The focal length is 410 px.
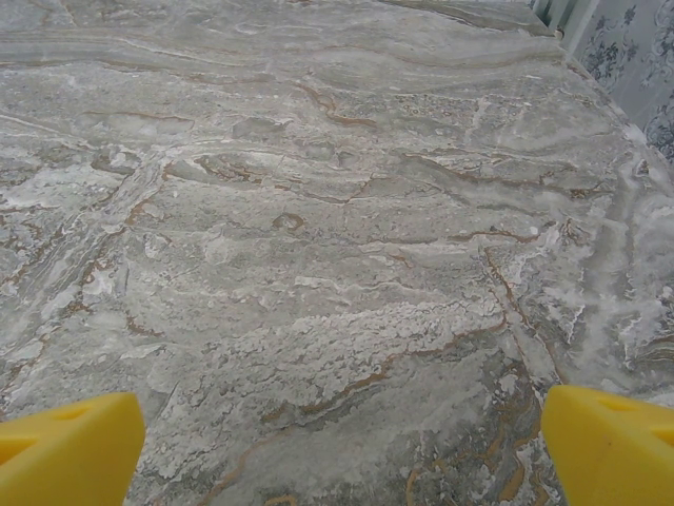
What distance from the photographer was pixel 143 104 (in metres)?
0.256

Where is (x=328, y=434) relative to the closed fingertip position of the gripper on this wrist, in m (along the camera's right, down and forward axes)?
(-0.005, 0.028, 0.050)

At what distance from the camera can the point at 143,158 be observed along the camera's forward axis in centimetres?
22.6

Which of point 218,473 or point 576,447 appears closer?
point 576,447

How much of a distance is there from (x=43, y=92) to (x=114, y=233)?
140 mm

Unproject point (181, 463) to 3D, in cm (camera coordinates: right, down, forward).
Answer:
(-5.2, 7.0, 13.6)

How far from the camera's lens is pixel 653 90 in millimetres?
330

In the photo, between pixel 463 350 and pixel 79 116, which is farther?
pixel 79 116

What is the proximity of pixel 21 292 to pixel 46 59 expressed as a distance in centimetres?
20.0

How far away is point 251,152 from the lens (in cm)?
23.3

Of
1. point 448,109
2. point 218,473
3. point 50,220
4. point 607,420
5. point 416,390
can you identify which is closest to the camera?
point 607,420

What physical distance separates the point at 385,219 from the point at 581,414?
0.138 metres

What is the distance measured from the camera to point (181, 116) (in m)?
0.251

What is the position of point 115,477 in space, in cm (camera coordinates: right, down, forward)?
(-4.6, 4.6, 8.4)

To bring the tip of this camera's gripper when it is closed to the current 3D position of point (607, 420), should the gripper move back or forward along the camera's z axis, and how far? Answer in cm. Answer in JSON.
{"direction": "back", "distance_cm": 2.0}

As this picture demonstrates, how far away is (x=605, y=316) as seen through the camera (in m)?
0.179

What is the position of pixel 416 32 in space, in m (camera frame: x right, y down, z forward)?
(0.064, -0.182, 0.336)

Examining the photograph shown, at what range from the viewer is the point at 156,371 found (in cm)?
15.4

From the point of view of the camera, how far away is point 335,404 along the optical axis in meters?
0.150

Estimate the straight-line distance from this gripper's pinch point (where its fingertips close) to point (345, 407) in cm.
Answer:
6.0

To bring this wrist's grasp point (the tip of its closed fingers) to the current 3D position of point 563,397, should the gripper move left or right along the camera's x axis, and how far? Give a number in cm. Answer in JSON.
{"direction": "right", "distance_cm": 4.7}

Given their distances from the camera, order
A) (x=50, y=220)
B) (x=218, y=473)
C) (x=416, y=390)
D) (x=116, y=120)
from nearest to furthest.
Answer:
(x=218, y=473)
(x=416, y=390)
(x=50, y=220)
(x=116, y=120)

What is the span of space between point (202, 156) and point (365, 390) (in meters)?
0.156

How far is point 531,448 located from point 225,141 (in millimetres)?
211

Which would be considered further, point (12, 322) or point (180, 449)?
point (12, 322)

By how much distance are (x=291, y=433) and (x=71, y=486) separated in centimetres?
8.1

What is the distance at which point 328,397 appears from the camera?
0.152 m
